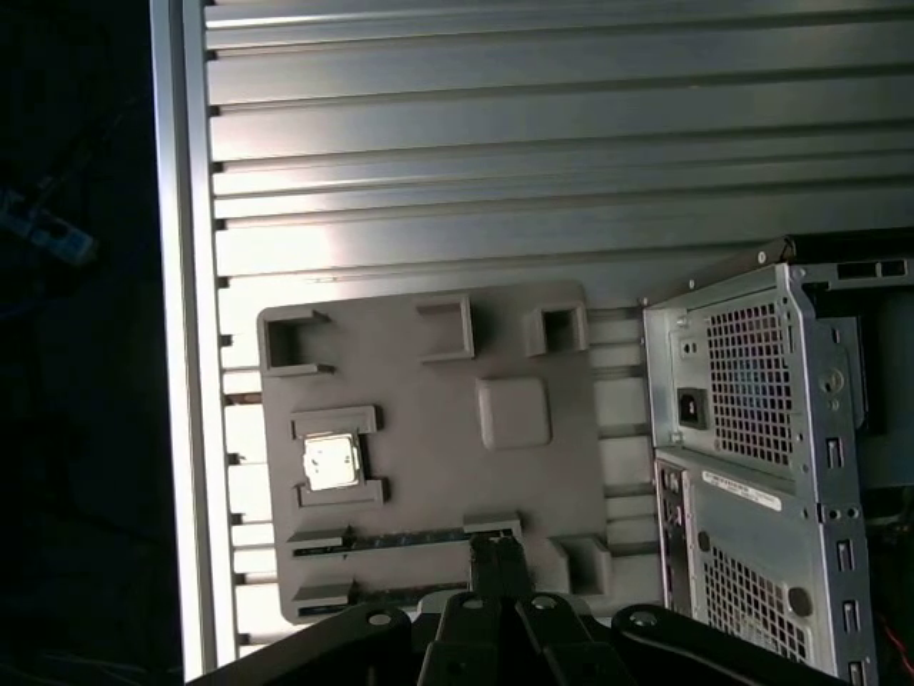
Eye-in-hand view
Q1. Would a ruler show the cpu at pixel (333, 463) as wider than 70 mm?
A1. no

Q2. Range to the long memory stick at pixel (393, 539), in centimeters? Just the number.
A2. 36.3

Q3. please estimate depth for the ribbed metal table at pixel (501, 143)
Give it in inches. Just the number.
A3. 15.3

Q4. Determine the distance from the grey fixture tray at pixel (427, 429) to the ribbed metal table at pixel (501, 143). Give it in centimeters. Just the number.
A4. 20.2

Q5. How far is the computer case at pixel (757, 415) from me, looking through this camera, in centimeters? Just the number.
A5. 27.1

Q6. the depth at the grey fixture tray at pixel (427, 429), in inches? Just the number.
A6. 14.7

